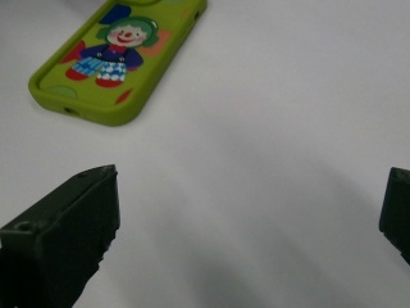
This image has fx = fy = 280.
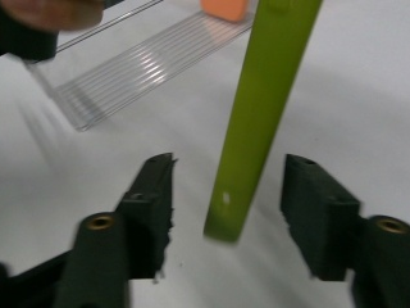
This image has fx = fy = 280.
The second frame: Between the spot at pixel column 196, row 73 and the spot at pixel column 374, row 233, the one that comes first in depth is the spot at pixel column 374, row 233.
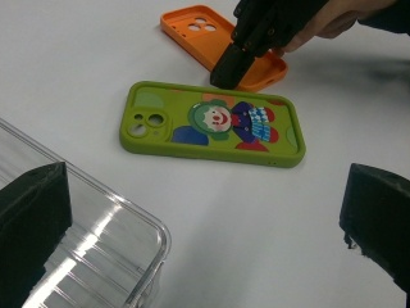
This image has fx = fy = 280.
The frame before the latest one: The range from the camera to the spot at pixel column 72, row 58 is 0.35 m.
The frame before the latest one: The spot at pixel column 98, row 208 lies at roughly 0.19 m from the camera.
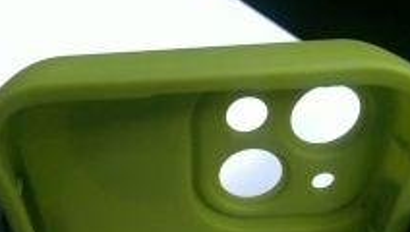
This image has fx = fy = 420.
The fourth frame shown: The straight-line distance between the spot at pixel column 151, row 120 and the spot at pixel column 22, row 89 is 0.02 m.
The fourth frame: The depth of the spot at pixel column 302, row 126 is 0.37 m.
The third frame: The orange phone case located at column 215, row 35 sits 0.34 m from the camera.
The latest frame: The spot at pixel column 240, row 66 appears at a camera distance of 0.07 m.
